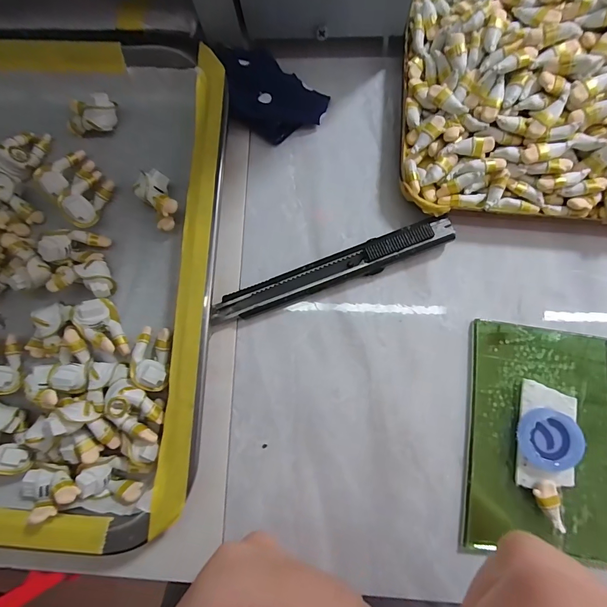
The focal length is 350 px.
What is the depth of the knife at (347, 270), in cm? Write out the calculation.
Edge pixels: (210, 319), (452, 226)
Real size across the view ≈ 13.3 cm
Apparent size = sqrt((452 - 210)^2 + (319 - 226)^2) = 259 px
Depth = focal length * real size / apparent size = 350 * 13.3 / 259 = 18.0 cm
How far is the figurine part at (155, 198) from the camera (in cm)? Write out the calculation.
Edge pixels: (140, 172), (175, 224)
Real size across the view ≈ 3.3 cm
Apparent size = sqrt((175 - 140)^2 + (224 - 172)^2) = 63 px
Depth = focal length * real size / apparent size = 350 * 3.3 / 63 = 18.3 cm
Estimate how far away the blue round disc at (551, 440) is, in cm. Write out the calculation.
Edge pixels: (517, 441), (585, 441)
Real size across the view ≈ 3.1 cm
Apparent size = 585 - 517 = 68 px
Depth = focal length * real size / apparent size = 350 * 3.1 / 68 = 16.0 cm
